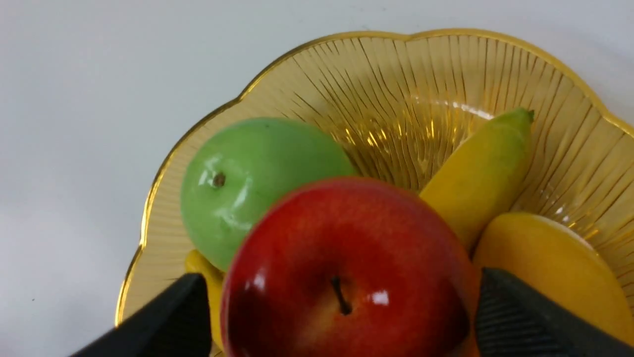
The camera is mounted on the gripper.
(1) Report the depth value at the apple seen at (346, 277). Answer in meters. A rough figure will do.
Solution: 0.11 m.
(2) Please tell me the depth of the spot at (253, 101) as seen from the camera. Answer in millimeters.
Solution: 246 mm.
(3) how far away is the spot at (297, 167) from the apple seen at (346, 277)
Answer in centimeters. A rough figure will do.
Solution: 9 cm.
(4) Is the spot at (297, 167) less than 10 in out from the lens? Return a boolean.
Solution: True
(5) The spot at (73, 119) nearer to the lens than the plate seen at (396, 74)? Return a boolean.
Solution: False
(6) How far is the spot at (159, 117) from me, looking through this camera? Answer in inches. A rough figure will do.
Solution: 13 in.
